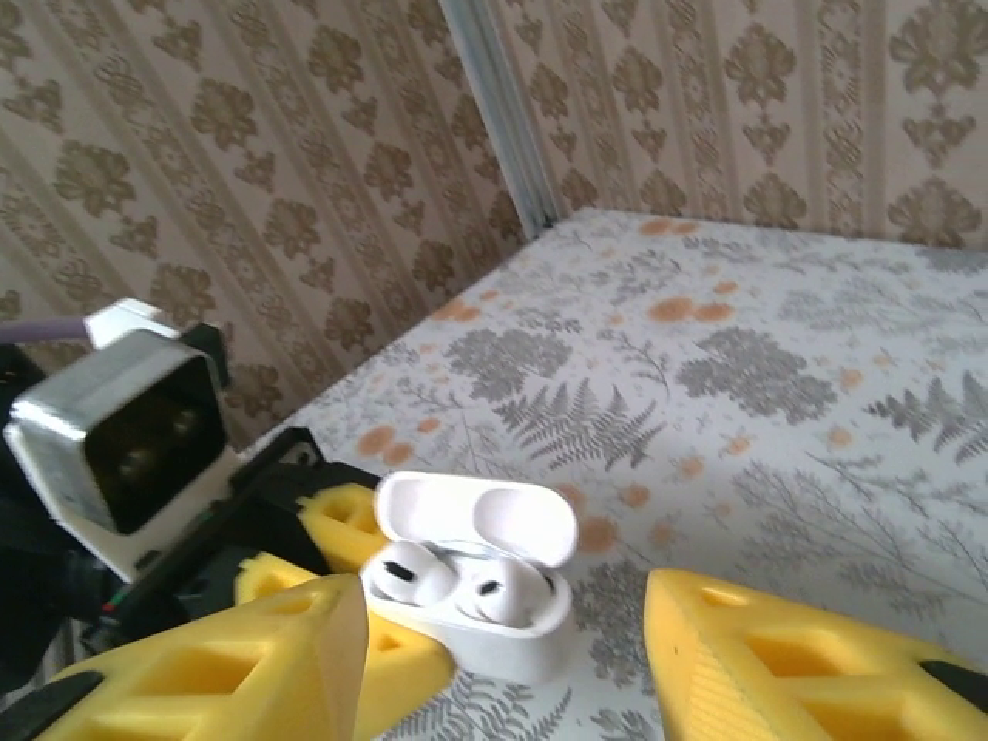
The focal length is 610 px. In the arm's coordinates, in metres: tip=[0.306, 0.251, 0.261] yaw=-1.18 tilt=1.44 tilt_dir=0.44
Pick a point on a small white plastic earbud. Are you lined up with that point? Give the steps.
Small white plastic earbud: at (409, 575)
Going straight down, the gripper lands: below the picture
Offset right in the picture ≈ -0.039 m
Offset up in the picture ≈ 0.043 m
Picture right, in the arm's axes = (cos(yaw), sin(yaw)) = (cos(-1.18), sin(-1.18)) = (0.381, -0.925)
Picture up, in the arm's axes = (-sin(yaw), cos(yaw)) = (0.925, 0.381)
Move = offset right × picture right + offset up × picture up = -0.039 × (0.381, -0.925) + 0.043 × (0.925, 0.381) = (0.025, 0.052) m
Goal = tip + move = (0.306, 0.251) + (0.025, 0.052) = (0.331, 0.303) m
Length of the move = √(0.025² + 0.052²) = 0.058 m
Lined up (within 0.02 m)? 0.058 ≥ 0.02, so no
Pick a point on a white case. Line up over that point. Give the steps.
White case: at (437, 510)
Going straight down, the gripper lands: below the picture
Offset right in the picture ≈ -0.031 m
Offset up in the picture ≈ 0.060 m
Picture right, in the arm's axes = (cos(yaw), sin(yaw)) = (cos(-1.18), sin(-1.18)) = (0.381, -0.925)
Picture up, in the arm's axes = (-sin(yaw), cos(yaw)) = (0.925, 0.381)
Move = offset right × picture right + offset up × picture up = -0.031 × (0.381, -0.925) + 0.060 × (0.925, 0.381) = (0.044, 0.052) m
Goal = tip + move = (0.306, 0.251) + (0.044, 0.052) = (0.350, 0.303) m
Length of the move = √(0.044² + 0.052²) = 0.068 m
Lined up before the move (within 0.02 m)? 0.068 ≥ 0.02, so no
